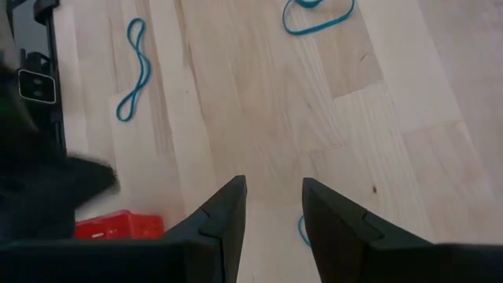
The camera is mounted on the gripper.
Is the red basket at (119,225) on the gripper's right or left side? Format: JSON
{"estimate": "left"}
i need the depth for the red basket
[centimetres] No need to be exact. Format: JSON
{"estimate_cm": 25}
Is the red basket higher or lower than the gripper's aim point in the wrist camera, and by what distance (centimetres)? No need to be exact. Format: JSON Positive means down.
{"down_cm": 11}
